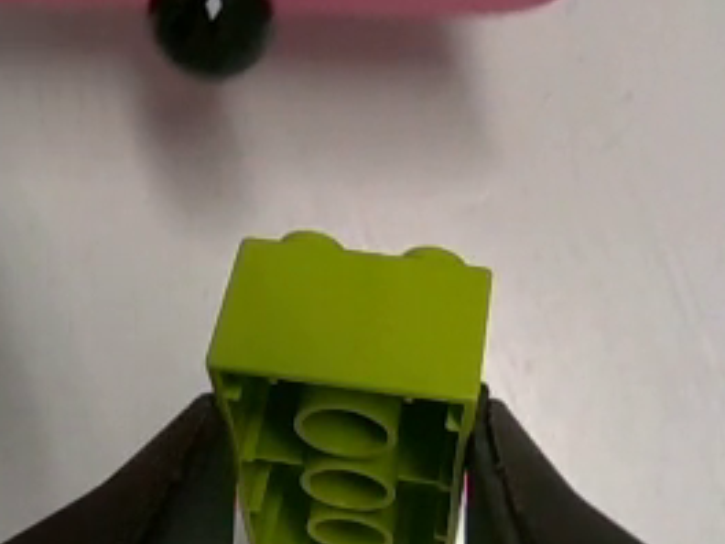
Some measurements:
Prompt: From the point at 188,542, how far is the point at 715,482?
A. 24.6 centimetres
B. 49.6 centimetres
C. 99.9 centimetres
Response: A. 24.6 centimetres

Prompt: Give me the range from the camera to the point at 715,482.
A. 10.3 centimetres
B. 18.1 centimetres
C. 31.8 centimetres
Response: C. 31.8 centimetres

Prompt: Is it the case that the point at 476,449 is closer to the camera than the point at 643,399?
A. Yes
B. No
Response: A. Yes

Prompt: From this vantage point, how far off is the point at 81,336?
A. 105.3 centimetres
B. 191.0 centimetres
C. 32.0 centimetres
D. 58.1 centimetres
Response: C. 32.0 centimetres

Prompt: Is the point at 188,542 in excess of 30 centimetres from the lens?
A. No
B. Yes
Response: A. No

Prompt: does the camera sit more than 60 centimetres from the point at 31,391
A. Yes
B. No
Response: B. No

